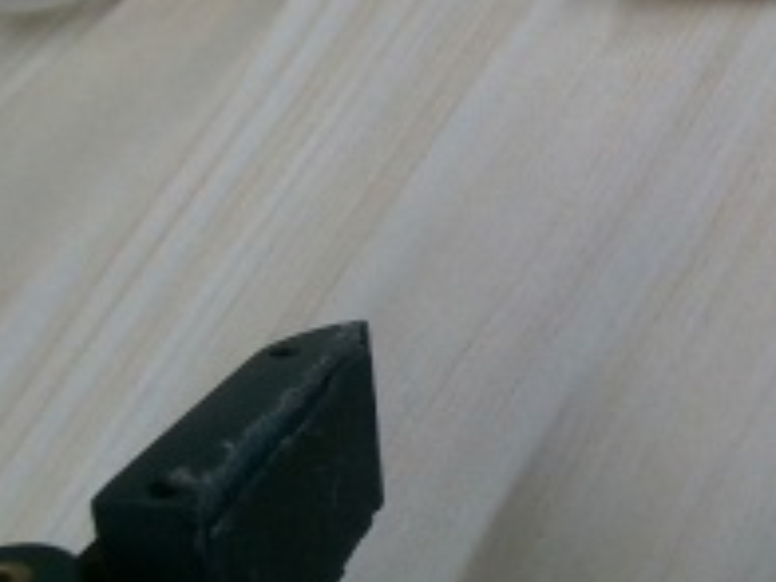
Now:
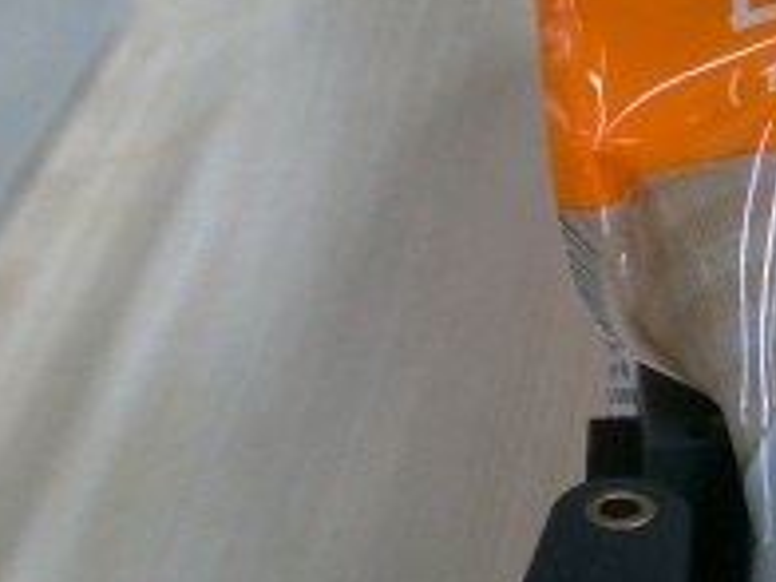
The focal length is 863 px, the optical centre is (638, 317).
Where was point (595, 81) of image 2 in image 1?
out of view
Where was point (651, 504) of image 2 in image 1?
on the gripper
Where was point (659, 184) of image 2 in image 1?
out of view
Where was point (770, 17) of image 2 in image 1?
out of view
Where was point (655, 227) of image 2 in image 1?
out of view
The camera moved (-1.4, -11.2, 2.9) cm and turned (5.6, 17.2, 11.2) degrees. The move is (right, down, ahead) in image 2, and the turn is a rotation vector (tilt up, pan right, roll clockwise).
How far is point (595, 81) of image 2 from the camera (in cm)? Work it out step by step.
Match in image 1: out of view, so can't triangulate
Estimated depth ≈ 10.9 cm
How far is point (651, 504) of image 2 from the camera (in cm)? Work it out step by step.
Match in image 1: it moves with the camera, so can't triangulate
Estimated depth ≈ 7.5 cm
